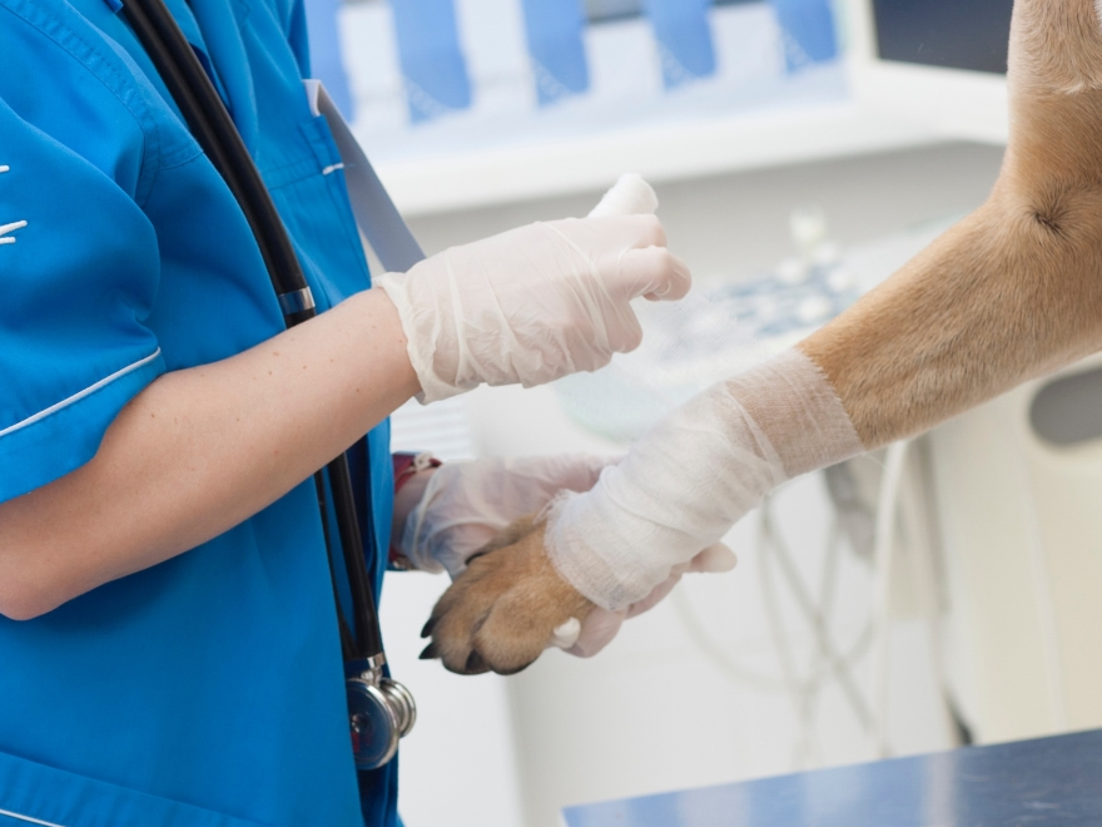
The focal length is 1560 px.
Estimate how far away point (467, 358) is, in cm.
80.8
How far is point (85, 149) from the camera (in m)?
0.718
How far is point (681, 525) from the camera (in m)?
0.870
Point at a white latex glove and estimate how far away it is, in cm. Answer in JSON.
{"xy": [509, 500], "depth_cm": 102.4}
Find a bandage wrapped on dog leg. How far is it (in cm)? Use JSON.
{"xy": [695, 479], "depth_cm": 86.3}
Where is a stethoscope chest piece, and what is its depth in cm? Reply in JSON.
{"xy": [376, 714], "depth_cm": 84.7}
